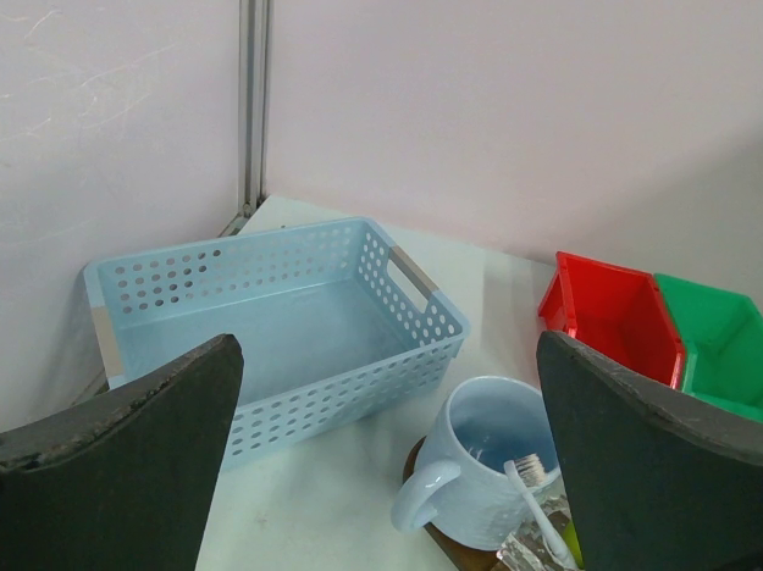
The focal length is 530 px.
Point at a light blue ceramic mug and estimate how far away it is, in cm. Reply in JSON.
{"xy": [491, 430], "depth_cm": 42.6}
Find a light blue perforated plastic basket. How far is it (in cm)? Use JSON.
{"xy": [348, 350], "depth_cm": 55.3}
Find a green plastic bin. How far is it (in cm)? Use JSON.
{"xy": [744, 376], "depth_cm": 59.5}
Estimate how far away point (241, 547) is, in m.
0.379
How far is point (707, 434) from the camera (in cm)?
7.5
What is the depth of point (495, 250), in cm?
77.4
